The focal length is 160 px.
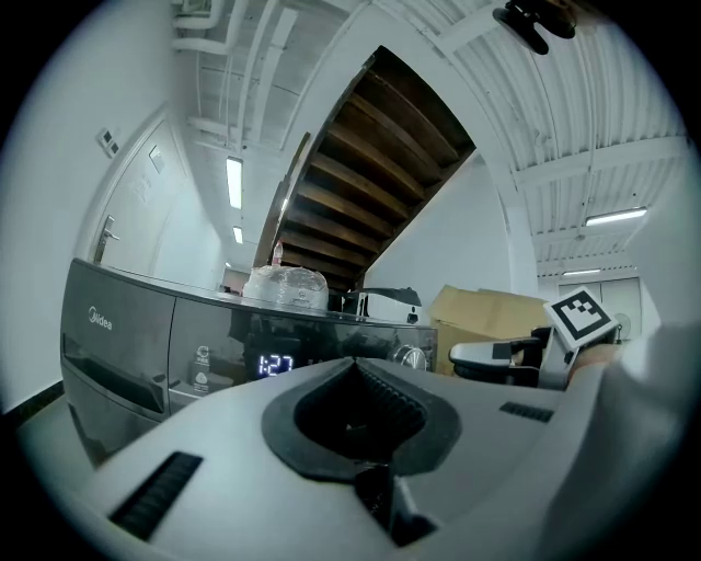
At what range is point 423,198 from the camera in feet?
5.14

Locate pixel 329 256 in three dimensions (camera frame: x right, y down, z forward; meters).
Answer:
(-0.275, -0.255, 1.994)

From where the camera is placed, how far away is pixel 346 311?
151.9 cm

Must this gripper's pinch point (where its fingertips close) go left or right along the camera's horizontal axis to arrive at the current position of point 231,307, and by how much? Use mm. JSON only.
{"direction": "left", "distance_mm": 116}

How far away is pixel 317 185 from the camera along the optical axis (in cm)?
137.5

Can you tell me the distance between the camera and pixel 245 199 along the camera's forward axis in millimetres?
2543

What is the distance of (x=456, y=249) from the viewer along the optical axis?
1.35 m

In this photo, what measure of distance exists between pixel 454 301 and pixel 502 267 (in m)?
0.72

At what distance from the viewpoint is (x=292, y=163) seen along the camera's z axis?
143.9cm

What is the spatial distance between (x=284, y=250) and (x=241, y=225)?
2.39m

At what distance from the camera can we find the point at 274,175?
6.539ft

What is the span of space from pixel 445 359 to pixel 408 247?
1378mm

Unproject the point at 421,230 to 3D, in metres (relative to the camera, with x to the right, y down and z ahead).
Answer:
(0.759, -0.517, 1.695)

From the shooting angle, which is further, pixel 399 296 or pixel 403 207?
pixel 403 207

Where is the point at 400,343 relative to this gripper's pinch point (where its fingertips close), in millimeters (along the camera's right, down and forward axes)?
(60, 39, 108)

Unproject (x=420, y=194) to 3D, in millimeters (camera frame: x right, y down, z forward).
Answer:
(702, -858, 1525)

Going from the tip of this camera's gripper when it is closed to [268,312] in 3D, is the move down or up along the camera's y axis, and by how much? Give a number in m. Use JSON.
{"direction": "up", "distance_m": 0.020}

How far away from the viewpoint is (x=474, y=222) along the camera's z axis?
1.23m

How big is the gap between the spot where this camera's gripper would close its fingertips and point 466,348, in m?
0.13

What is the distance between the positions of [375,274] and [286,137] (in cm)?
187.1

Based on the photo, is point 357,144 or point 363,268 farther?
point 363,268

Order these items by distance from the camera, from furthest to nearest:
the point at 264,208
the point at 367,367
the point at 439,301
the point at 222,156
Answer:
the point at 264,208, the point at 222,156, the point at 439,301, the point at 367,367

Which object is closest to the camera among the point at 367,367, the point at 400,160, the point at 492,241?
the point at 367,367

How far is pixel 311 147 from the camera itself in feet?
3.43

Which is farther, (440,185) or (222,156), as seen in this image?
(222,156)

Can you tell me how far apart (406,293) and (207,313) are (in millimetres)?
1332

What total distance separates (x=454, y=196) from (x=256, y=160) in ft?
7.88
